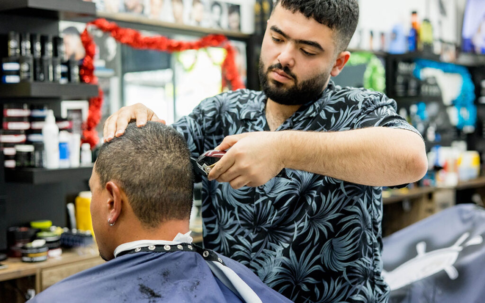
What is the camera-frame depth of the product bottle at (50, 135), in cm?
264.6
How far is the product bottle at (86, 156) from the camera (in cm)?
284.8
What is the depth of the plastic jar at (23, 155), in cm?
261.1
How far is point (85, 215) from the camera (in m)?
3.018
